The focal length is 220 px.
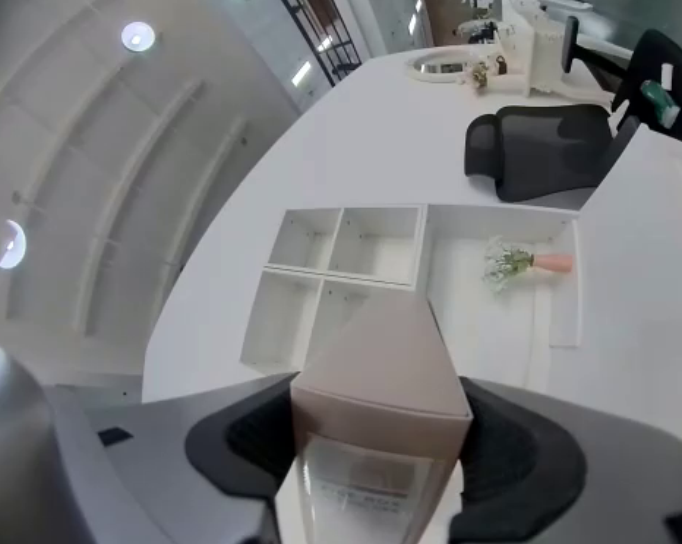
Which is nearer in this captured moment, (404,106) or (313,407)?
(313,407)

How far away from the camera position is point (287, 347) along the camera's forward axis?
1061 mm

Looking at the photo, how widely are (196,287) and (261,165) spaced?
3.617 ft

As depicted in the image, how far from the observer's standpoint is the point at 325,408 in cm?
6.9

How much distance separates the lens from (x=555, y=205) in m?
0.608

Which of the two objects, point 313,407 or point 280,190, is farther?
point 280,190

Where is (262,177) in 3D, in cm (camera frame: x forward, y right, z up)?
(168.5, -63.6, 74.0)

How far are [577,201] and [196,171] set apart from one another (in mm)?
5785

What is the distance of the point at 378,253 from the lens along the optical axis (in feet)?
3.261

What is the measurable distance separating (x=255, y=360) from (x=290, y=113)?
5.337m

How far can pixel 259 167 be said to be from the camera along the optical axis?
1778 millimetres

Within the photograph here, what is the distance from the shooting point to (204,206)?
174.70 inches

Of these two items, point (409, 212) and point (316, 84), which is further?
point (316, 84)

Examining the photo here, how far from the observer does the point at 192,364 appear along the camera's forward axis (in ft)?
4.565

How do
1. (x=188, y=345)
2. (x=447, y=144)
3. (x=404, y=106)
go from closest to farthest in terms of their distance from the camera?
1. (x=447, y=144)
2. (x=404, y=106)
3. (x=188, y=345)

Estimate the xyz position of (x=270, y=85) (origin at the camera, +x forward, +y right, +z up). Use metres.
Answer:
(3.893, -1.653, 3.901)

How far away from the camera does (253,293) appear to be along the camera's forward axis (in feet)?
3.070

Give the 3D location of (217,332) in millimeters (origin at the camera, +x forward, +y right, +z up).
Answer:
(1340, -795, -379)

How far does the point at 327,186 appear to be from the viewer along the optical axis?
129.3 centimetres

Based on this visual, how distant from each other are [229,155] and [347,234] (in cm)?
521.8

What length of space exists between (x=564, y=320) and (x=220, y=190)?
567.8cm

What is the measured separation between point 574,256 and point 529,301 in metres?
0.253

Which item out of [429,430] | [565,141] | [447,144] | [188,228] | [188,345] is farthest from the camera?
[188,228]
